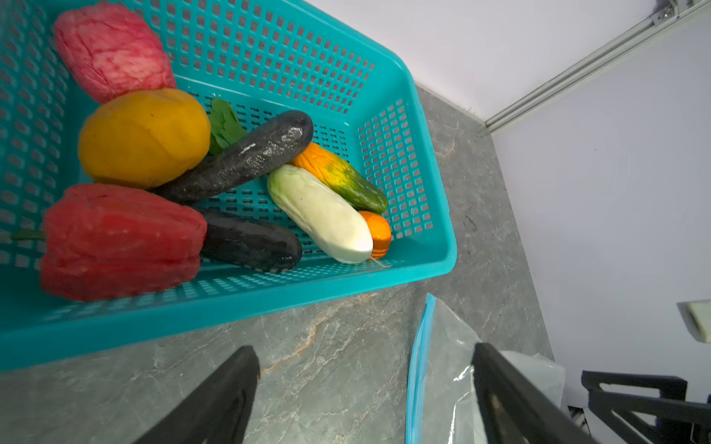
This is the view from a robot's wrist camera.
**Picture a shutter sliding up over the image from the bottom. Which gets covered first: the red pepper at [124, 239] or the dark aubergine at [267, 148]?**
the red pepper

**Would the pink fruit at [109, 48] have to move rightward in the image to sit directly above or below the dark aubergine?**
yes

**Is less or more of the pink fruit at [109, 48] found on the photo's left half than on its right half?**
more

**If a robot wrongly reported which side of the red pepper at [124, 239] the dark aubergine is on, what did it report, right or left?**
left

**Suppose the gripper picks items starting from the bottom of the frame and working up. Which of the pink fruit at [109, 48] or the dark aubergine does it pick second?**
the pink fruit

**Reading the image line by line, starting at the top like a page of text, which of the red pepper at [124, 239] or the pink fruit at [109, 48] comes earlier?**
the pink fruit

